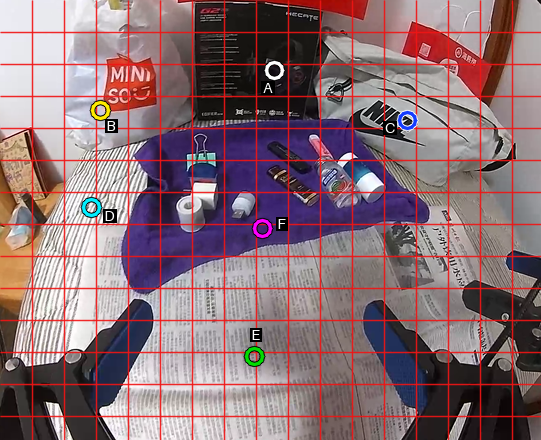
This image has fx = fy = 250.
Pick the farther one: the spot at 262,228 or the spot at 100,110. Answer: The spot at 100,110
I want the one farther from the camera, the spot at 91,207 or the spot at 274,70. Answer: The spot at 274,70
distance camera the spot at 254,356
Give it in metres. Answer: 0.203 metres
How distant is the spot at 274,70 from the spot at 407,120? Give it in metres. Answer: 0.247 metres
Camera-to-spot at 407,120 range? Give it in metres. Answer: 0.368 metres
